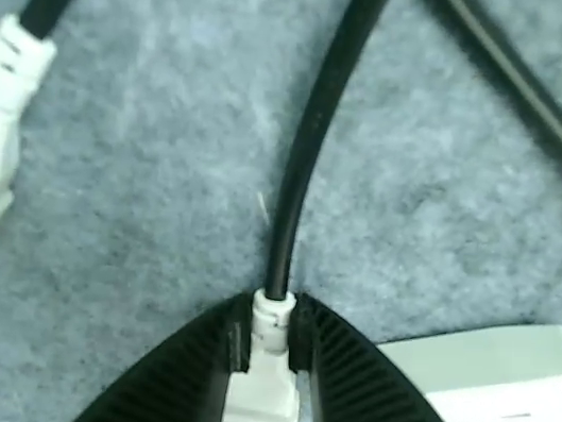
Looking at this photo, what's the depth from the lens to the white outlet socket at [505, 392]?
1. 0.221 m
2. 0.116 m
2. 0.116 m
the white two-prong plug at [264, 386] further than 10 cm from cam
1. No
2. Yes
2. Yes
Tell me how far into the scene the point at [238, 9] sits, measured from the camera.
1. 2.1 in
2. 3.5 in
2. 3.5 in
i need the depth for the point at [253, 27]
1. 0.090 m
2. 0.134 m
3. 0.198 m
1. 0.090 m
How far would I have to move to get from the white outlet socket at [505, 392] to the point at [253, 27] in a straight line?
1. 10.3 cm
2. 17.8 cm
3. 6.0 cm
1. 10.3 cm
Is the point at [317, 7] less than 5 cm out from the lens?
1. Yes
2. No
2. No
